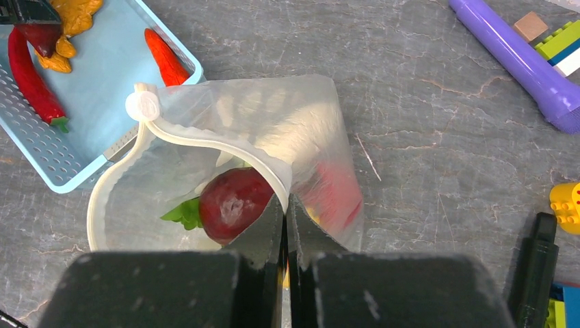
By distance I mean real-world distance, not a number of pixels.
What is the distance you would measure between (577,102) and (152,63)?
537mm

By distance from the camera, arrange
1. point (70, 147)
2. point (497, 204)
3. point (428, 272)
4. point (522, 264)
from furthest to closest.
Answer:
1. point (70, 147)
2. point (497, 204)
3. point (522, 264)
4. point (428, 272)

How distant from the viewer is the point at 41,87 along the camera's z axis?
1.298ft

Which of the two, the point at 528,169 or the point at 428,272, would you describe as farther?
the point at 528,169

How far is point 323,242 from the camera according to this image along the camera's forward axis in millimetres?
87

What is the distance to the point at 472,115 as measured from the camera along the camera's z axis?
388mm

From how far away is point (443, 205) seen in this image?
1.221 feet

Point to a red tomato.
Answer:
(232, 203)

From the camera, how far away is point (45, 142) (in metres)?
0.35

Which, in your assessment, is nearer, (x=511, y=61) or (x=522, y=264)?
(x=522, y=264)

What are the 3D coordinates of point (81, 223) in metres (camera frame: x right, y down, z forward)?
(-0.276, 0.078, 0.390)

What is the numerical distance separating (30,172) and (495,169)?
622mm

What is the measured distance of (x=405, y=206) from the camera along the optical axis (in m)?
0.37

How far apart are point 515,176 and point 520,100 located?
10.4 cm

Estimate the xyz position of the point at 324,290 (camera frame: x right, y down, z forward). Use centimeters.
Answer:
(0.4, 1.4, 3.3)

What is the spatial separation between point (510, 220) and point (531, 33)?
238 mm

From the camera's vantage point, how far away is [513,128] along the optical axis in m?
0.38

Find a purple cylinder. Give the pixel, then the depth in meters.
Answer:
(520,51), 0.366 meters

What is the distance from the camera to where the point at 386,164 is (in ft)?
1.26
